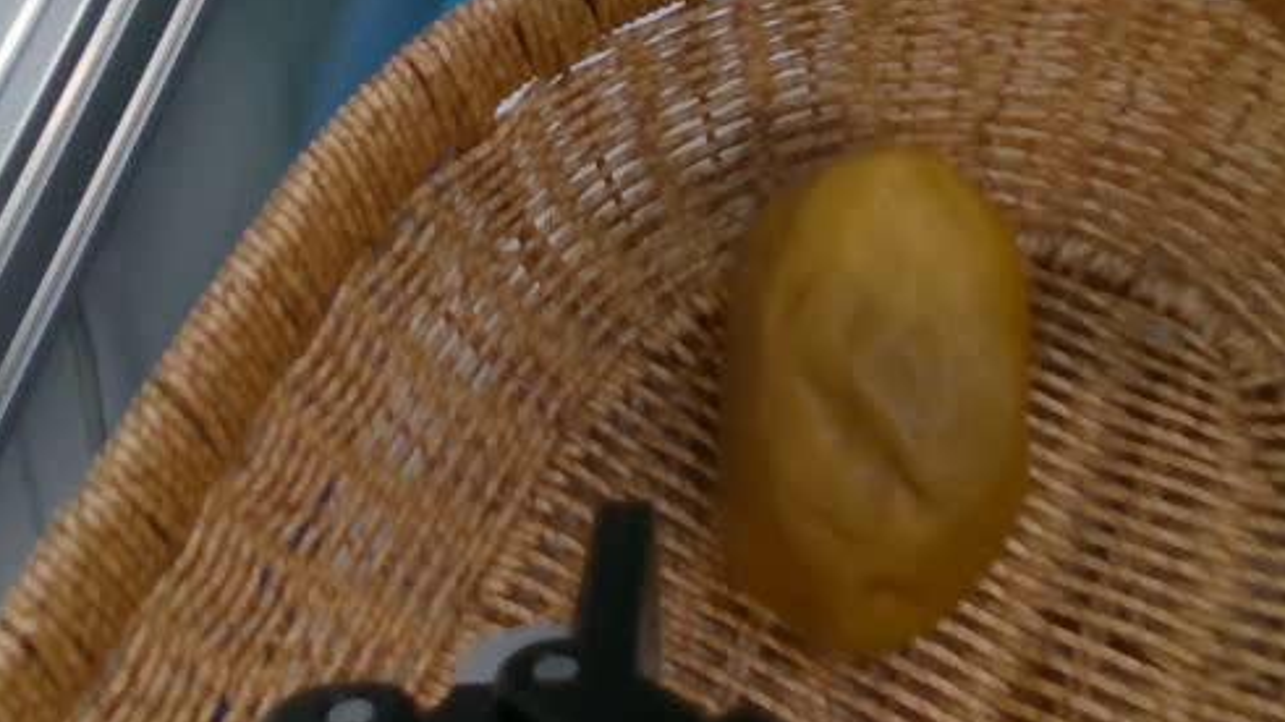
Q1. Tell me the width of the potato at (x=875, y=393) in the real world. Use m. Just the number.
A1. 0.053

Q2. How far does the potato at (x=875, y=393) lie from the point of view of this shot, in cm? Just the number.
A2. 26.4

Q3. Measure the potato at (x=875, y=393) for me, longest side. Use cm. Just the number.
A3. 9.0

